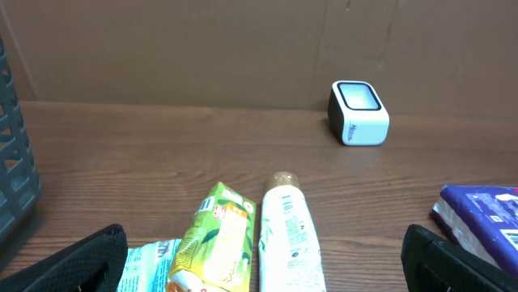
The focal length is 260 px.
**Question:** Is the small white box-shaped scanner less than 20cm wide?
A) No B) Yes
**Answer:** B) Yes

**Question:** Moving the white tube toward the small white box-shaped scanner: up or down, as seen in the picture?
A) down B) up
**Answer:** B) up

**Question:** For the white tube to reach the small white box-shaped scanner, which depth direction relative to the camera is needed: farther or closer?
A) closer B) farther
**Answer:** B) farther

